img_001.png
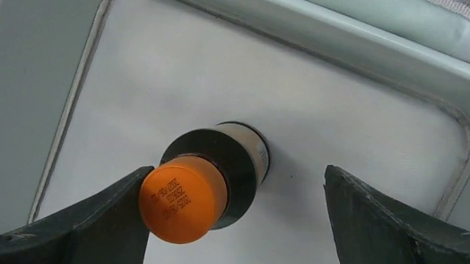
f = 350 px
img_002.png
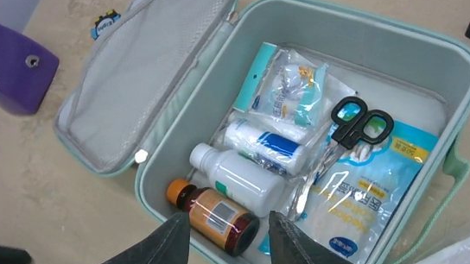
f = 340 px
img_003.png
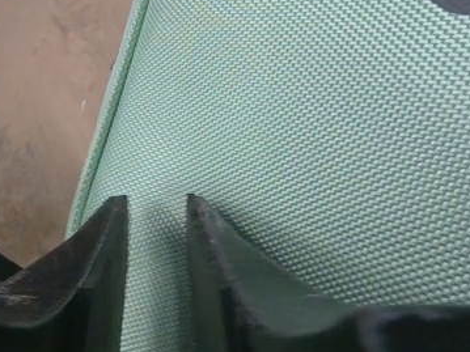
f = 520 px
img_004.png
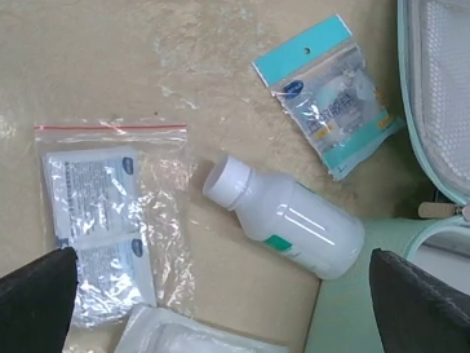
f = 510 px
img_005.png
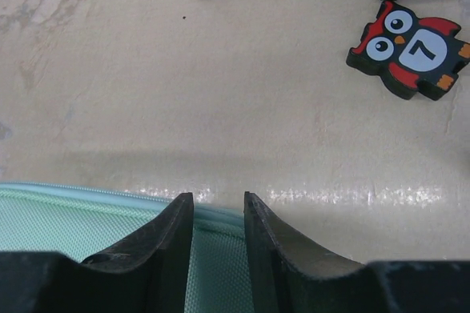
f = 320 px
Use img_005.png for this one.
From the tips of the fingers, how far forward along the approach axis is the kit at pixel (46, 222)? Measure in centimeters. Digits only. 0.8
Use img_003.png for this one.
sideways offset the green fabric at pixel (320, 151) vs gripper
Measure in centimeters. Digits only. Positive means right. 4.0
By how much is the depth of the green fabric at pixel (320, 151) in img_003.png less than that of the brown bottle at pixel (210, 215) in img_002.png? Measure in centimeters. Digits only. 20.1
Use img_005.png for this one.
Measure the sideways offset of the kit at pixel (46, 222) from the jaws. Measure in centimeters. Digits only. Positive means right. -10.0
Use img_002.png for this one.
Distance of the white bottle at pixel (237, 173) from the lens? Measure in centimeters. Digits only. 33.0
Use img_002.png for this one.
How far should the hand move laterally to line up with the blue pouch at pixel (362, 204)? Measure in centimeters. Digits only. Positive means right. 12.0
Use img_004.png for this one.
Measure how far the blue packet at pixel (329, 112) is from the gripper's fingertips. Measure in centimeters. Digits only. 21.5
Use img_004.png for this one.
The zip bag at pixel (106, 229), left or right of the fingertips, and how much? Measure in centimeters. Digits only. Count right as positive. -7.3
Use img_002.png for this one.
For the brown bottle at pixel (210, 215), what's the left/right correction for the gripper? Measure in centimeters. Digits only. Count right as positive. -1.8
